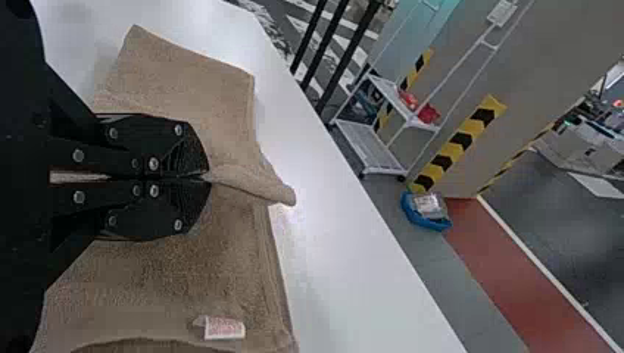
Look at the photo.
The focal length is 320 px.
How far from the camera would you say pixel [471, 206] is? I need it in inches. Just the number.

103.5

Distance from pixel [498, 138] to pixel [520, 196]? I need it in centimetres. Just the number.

166.0

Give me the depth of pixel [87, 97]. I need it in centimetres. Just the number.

34.5

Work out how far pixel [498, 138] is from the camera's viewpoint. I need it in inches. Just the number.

83.5

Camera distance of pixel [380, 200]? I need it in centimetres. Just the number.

204.0

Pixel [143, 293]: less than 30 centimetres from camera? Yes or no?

yes

